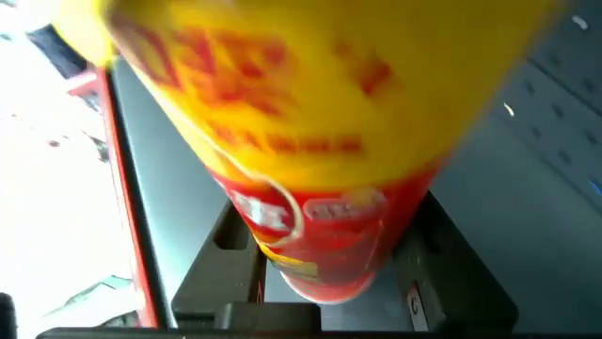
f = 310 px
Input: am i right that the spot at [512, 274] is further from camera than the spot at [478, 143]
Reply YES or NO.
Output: NO
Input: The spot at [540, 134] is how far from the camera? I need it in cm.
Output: Its depth is about 22.3 centimeters.
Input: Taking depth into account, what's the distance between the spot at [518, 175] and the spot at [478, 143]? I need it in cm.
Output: Somewhere around 3.5 centimeters.
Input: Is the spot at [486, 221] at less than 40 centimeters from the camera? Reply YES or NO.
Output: YES
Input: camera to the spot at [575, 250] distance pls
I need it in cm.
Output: The camera is 19.8 centimeters from the spot at [575, 250].
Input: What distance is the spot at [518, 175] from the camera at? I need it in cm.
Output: I'd estimate 22.4 centimeters.
